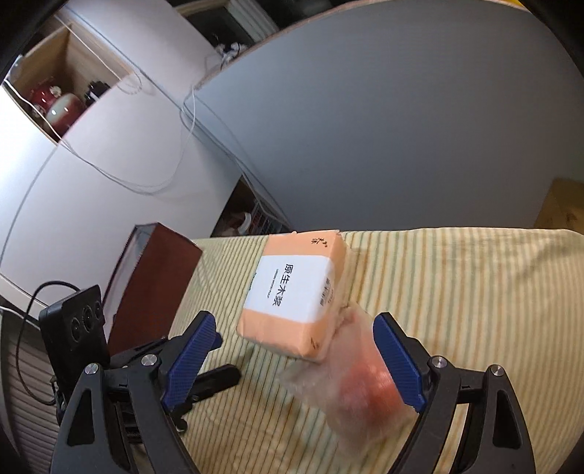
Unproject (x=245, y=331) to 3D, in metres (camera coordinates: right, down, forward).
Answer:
(-0.043, 0.087, 0.196)

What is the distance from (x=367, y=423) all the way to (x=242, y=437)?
165 millimetres

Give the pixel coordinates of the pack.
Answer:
(296,291)

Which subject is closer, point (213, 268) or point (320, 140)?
point (213, 268)

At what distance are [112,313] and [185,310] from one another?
23.4 centimetres

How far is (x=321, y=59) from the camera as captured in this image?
33.5 cm

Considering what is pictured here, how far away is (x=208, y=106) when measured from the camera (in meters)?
0.512

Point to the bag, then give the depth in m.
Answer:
(359,394), 0.130 m

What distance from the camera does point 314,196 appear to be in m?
0.748

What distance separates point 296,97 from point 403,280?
1.444 feet

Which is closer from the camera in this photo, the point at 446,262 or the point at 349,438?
the point at 349,438

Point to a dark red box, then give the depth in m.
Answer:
(153, 288), 0.314 m

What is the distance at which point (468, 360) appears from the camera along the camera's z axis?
11.7 cm

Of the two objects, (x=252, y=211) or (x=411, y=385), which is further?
(x=252, y=211)

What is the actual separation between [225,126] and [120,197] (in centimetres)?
34.1

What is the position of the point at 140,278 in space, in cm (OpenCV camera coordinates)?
(-23.9, 6.1, 29.5)

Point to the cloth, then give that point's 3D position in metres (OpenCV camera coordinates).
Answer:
(458,291), at (0.138, 0.043, 0.147)

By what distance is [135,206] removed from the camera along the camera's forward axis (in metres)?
0.454

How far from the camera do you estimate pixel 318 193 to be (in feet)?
2.391

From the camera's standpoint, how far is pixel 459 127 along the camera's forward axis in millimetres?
340

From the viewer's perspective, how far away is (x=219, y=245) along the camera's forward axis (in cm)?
38.5
